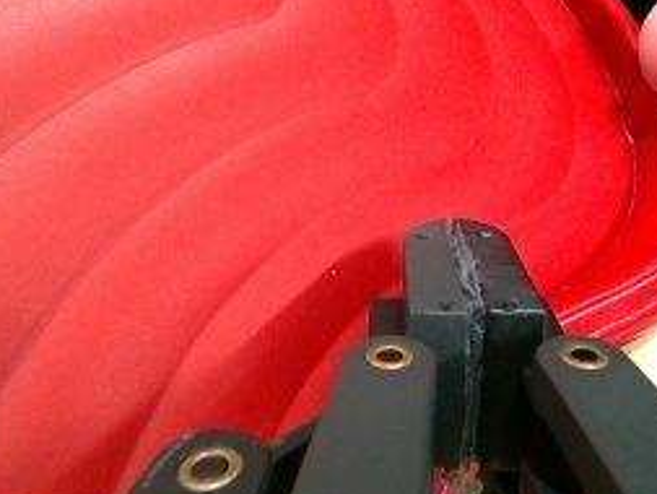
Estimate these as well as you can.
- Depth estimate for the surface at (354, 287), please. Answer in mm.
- Its depth is about 104 millimetres.
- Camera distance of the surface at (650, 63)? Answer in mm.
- 145 millimetres, roughly.
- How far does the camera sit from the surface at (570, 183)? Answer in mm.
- Roughly 143 millimetres from the viewpoint.
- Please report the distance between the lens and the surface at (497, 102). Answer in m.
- Maybe 0.142 metres.
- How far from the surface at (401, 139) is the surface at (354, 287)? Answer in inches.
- Straight line: 1.7 inches.
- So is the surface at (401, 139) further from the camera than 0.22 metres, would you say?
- No.
